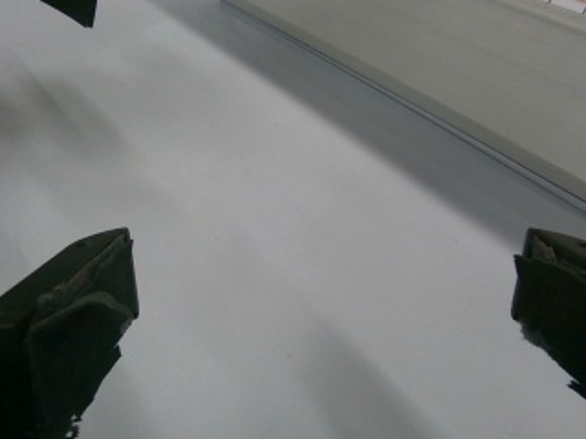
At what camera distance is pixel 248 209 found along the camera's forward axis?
0.203 metres

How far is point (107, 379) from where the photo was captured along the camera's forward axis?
154mm

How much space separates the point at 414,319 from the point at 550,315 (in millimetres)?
88

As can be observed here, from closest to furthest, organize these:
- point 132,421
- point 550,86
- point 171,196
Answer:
1. point 132,421
2. point 171,196
3. point 550,86

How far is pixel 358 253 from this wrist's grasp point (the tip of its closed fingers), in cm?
7.8

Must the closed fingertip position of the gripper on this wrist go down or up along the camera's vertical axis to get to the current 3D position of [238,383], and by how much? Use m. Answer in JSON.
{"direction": "down", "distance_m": 0.057}

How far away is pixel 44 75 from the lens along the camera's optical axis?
27.9cm

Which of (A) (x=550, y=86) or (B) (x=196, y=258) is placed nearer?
(B) (x=196, y=258)

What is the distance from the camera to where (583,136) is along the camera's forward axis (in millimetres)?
206

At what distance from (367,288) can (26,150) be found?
21.2 centimetres

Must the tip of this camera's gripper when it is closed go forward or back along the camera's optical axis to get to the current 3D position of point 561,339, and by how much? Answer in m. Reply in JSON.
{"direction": "back", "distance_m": 0.034}

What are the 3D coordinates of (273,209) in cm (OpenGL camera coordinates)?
(-1.0, 0.5, -20.3)

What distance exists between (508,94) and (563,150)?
0.160ft

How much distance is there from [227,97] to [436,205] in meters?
0.148

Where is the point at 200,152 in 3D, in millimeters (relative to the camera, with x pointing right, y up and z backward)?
(-53, 39, -229)

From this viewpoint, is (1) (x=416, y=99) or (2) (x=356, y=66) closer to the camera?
(1) (x=416, y=99)

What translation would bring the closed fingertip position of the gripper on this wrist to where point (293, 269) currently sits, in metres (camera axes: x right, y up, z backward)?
(-0.007, -0.017, -0.069)

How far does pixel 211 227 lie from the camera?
197 mm

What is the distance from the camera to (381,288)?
0.576 feet

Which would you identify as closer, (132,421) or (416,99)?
(132,421)

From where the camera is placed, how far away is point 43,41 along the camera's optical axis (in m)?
0.307

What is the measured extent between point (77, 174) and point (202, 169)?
70 millimetres

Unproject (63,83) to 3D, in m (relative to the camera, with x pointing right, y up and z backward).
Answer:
(-0.160, 0.095, -0.274)

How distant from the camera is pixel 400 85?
240mm

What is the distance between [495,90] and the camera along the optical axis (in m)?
0.231

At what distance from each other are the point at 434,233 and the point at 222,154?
0.403 feet

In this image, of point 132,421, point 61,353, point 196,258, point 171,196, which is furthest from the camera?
point 171,196
